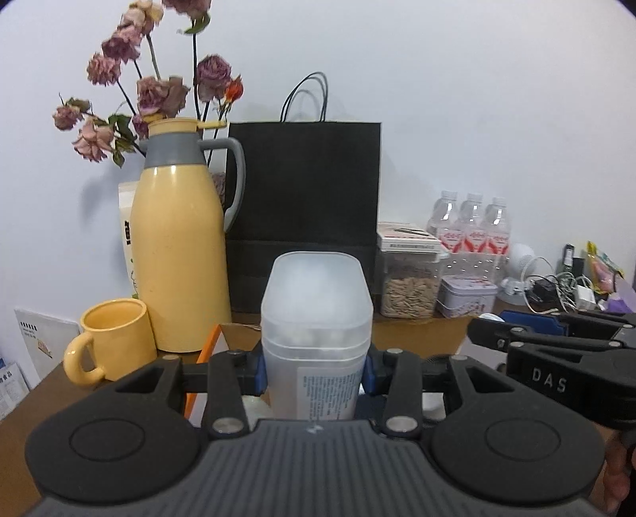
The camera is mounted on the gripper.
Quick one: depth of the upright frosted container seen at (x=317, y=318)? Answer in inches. The depth is 4.0 in.
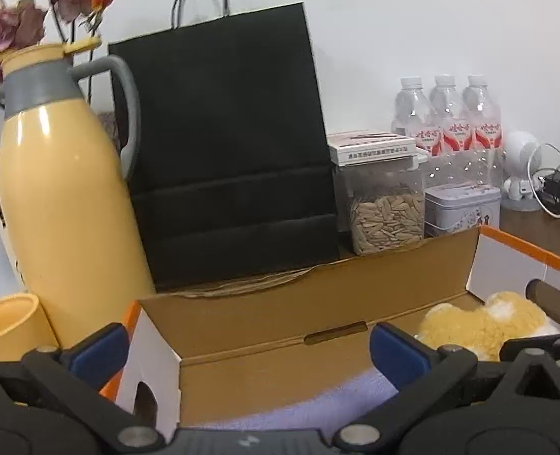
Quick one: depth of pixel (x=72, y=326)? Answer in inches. The depth is 12.7 in.
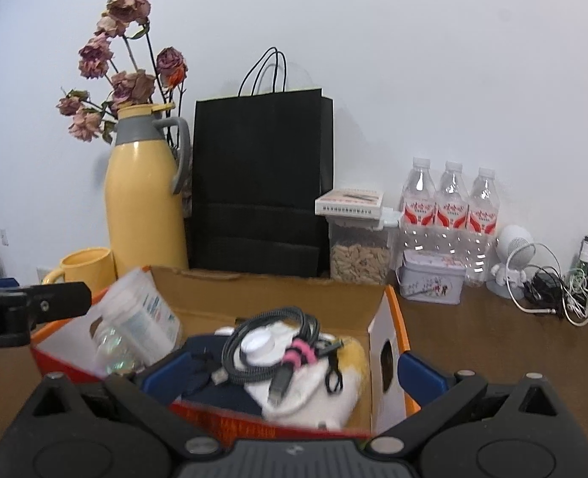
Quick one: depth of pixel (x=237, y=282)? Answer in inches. The depth is 15.6 in.
